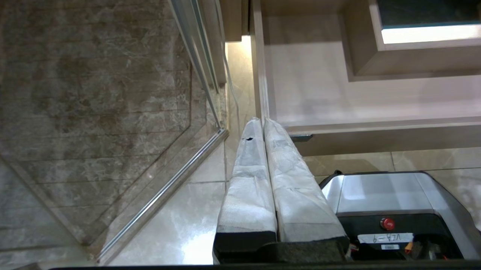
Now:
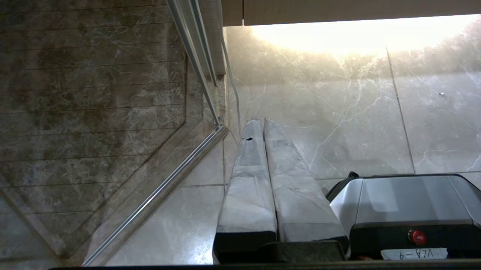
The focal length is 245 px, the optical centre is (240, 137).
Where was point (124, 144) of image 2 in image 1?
[136, 145]
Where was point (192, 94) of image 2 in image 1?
[196, 100]
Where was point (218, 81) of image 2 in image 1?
[219, 89]
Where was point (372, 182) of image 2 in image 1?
[352, 178]
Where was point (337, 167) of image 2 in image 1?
[326, 165]
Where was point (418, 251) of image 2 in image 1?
[388, 235]
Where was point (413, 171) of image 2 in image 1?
[393, 168]
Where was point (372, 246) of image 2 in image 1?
[350, 232]
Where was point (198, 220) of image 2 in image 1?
[203, 212]
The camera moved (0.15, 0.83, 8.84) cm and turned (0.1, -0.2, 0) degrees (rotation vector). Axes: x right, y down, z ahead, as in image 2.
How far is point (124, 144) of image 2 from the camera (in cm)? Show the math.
Same point in image 1: (136, 145)
Lens distortion: small
Without the rotation = (136, 145) rotated by (-0.1, 0.2, 0) degrees = (137, 145)
Disparity in x = 137 - 124 = 13 px
Pixels from centre = 137 - 240 = -103 px
Depth = (focal length × move right - pixels from centre × move ahead) / disparity = (245 × 0.15 - (-103) × 8.84) / 13 = (36.75 - (-910.52)) / 13 = 947.27 / 13 = 72.9 cm
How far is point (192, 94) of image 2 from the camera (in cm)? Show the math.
Same point in image 1: (196, 100)
Lens distortion: small
Without the rotation = (196, 100) rotated by (-0.1, 0.2, 0) degrees = (197, 100)
Disparity in y = 100 - 94 = 6 px, too small to triangulate
Depth ≈ 77.8 cm
